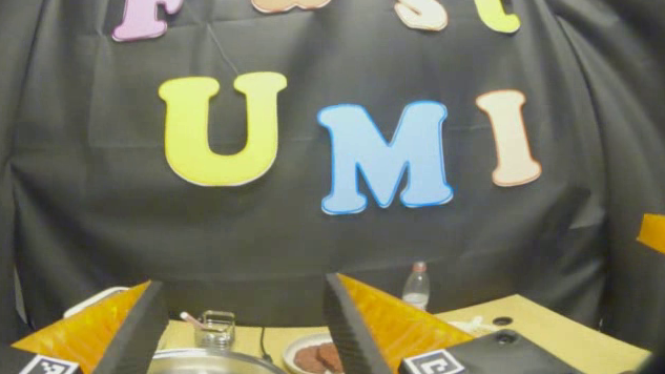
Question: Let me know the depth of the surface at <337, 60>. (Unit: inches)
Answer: Along the camera's viewing axis, the surface at <337, 60> is 36.4 inches out.

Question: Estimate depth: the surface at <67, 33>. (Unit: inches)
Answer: Measured from the camera, the surface at <67, 33> is 30.6 inches away.

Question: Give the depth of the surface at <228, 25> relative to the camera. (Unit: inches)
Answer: Measured from the camera, the surface at <228, 25> is 34.3 inches away.

